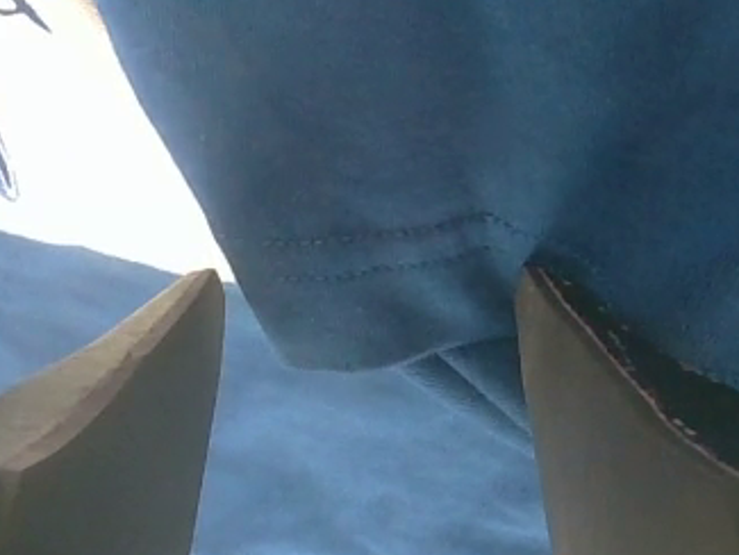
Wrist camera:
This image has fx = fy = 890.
The distance from the camera to the shirt seen at (394,260) is fifteen centimetres.
In the real scene, point (146,508) and the shirt seen at (394,260) are separated by six centimetres, point to point.
Point (137,317) and point (328,180) sit about four centimetres from each other.
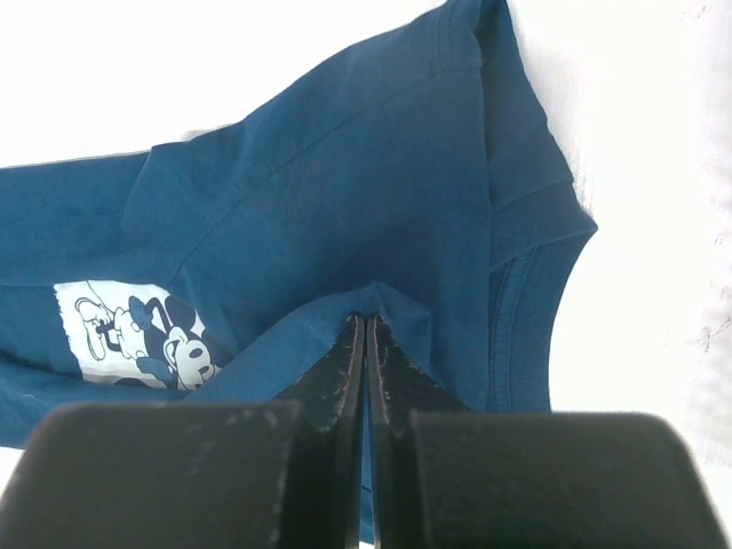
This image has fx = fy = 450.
The distance from the camera to the navy t-shirt seen at (344,195) is twenty centimetres.
In the real scene, point (414,132) and the navy t-shirt seen at (344,195) are separated by four centimetres, point to point.
Point (309,221) and point (230,93) sit about eight centimetres from each other.
